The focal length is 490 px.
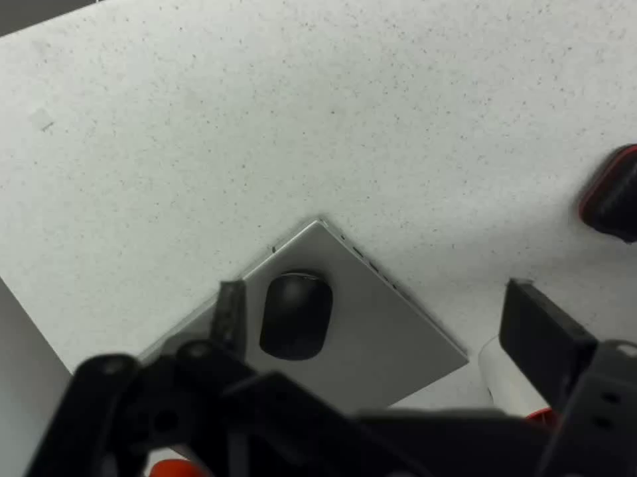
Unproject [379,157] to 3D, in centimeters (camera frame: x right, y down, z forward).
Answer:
(5.0, -6.8, 41.3)

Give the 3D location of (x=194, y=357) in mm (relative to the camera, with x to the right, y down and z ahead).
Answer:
(-29, 28, 111)

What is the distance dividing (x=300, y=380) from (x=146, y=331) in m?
0.176

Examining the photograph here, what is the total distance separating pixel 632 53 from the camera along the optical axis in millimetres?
370

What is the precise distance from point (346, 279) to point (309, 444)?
0.377 meters

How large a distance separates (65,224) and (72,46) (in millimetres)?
168

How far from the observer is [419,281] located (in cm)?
48.2

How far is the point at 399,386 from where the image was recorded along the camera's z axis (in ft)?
1.759

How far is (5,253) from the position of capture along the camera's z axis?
463 mm

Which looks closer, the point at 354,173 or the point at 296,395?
the point at 296,395

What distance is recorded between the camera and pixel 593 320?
19.90 inches

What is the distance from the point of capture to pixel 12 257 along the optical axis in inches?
18.36

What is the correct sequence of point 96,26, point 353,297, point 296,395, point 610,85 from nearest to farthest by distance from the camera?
point 296,395 → point 96,26 → point 610,85 → point 353,297

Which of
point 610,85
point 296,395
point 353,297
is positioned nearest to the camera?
point 296,395

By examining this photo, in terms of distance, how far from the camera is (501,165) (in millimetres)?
417

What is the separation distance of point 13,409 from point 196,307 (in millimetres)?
337

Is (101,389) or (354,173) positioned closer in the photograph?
(101,389)

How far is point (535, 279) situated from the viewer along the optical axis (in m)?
0.479

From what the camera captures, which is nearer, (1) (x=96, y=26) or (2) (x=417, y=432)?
(2) (x=417, y=432)

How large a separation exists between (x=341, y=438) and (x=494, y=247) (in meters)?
0.411

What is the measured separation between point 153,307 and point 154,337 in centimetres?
4.2

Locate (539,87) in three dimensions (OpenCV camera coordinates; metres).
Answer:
(0.166, -0.114, 0.383)

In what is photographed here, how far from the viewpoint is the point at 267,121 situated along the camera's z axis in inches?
15.55
